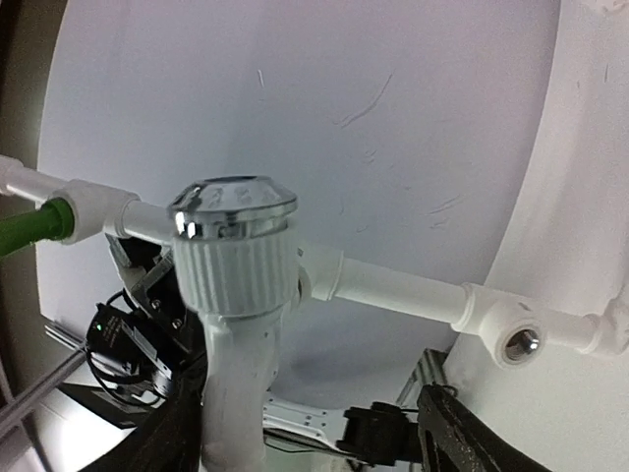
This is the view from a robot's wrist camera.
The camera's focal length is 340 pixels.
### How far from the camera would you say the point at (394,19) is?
approx. 0.450 meters

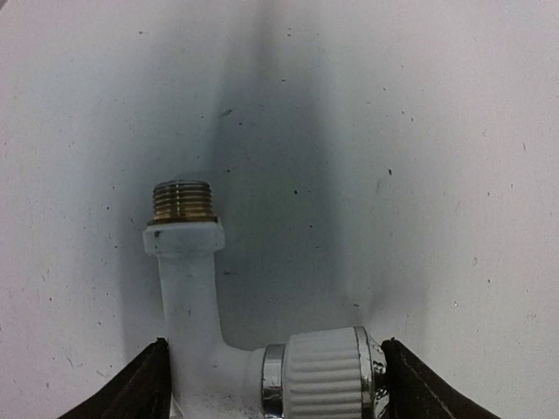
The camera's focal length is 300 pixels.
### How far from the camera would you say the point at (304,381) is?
approx. 0.072 meters

